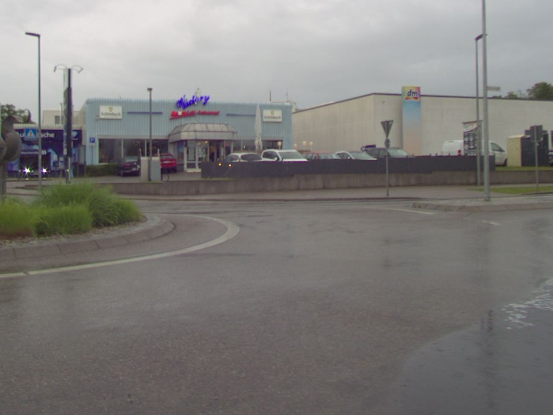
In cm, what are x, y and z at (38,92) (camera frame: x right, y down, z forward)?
(-1260, -587, 2885)

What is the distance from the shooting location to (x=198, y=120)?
48.8m

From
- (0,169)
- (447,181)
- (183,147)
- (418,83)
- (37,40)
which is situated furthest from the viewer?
(418,83)

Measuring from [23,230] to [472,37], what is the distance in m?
15.9

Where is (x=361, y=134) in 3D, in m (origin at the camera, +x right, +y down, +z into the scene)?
(7.51, -6.38, 52.54)

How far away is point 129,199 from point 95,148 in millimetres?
34536

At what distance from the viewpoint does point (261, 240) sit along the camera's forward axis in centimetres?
1099

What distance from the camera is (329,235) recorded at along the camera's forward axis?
11.7 metres

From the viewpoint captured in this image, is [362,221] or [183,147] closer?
[362,221]

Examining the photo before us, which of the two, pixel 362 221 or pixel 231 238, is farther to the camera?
pixel 362 221

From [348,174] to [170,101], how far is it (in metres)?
21.8

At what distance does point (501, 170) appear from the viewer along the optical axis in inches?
1366

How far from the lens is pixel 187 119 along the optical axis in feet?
159

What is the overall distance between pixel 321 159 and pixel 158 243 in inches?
836

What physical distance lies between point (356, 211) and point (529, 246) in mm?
6891

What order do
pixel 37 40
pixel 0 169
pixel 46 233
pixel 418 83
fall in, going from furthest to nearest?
pixel 418 83, pixel 37 40, pixel 0 169, pixel 46 233

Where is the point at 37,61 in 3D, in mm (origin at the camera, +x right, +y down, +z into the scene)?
(-12624, -7472, 28727)

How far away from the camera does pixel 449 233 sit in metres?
12.0

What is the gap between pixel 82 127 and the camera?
159ft

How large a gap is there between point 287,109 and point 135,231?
1654 inches

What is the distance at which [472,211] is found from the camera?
16.1 metres

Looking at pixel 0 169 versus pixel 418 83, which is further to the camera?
pixel 418 83

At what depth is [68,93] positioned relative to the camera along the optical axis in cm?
3000
